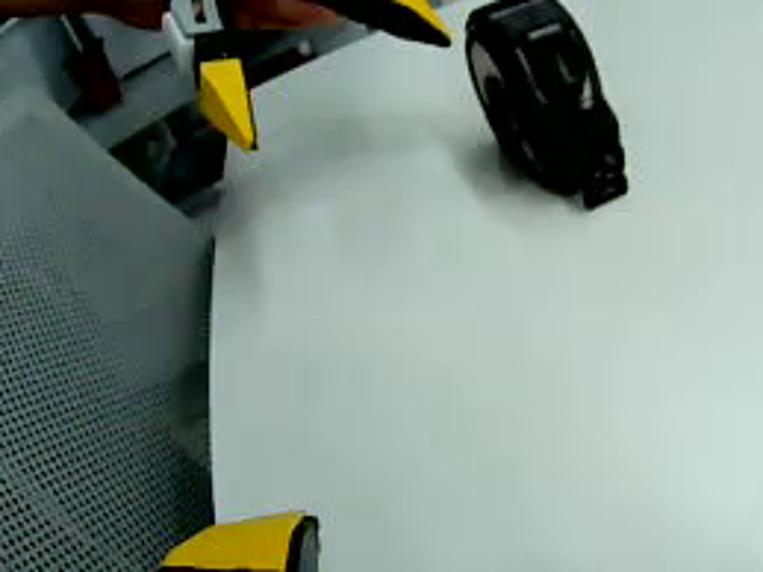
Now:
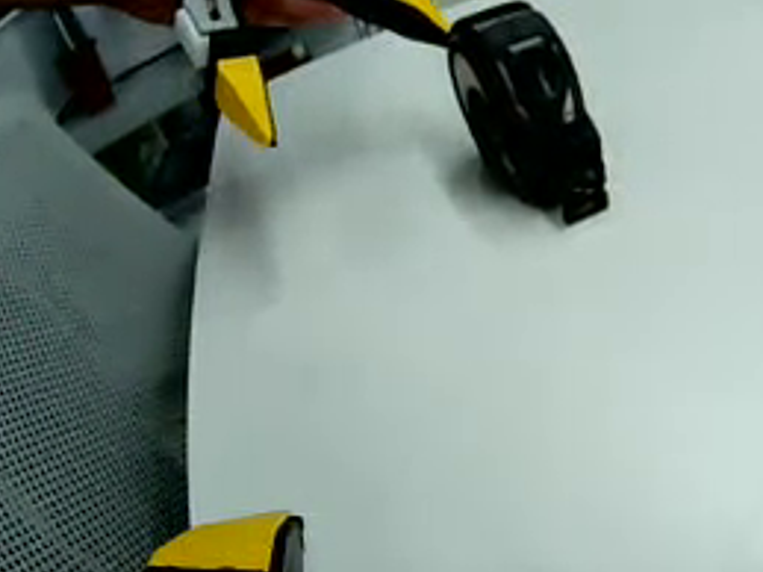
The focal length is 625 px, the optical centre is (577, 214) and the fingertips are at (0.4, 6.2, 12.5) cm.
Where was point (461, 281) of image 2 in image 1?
[475, 272]
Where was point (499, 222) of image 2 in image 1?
[519, 209]
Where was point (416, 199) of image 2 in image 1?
[432, 189]
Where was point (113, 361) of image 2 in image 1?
[132, 353]
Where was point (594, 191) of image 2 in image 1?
[614, 176]
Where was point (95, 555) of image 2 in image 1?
[118, 547]
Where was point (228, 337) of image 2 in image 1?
[247, 329]
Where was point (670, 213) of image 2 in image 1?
[684, 203]
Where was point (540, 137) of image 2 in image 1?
[558, 123]
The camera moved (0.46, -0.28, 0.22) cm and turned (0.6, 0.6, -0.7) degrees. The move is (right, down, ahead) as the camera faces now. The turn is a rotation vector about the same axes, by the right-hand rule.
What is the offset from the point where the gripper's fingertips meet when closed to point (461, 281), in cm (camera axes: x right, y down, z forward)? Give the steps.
Same point in image 1: (475, 272)
Lens distortion: too large to triangulate
Depth ~ 26.7 cm
Right of the camera = (x - centre x) * depth / focal length = (461 - 577) * 26.7 / 625 = -5.0 cm
Down from the camera = (y - centre y) * depth / focal length = (281 - 214) * 26.7 / 625 = 2.9 cm
From the fingertips = (right, down, depth) - fingertips = (-5.0, 2.9, 26.7) - (0.4, 6.2, 12.5) = (-5.4, -3.3, 14.2) cm
Would closing now pinch that exact spot? no
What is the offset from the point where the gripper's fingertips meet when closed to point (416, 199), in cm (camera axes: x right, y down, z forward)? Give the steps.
Same point in image 1: (432, 189)
Lens distortion: small
Without the rotation = (432, 189) rotated by (-0.6, -0.6, 0.7) degrees = (425, 194)
Disparity in x = 425 - 416 = 9 px, too small to triangulate
Depth ~ 33.0 cm
Right of the camera ~ -8.7 cm
Down from the camera ~ -0.8 cm
From the fingertips = (right, down, depth) - fingertips = (-8.7, -0.8, 33.0) - (0.4, 6.2, 12.5) = (-9.1, -7.0, 20.5) cm
Would closing now pinch that exact spot? no
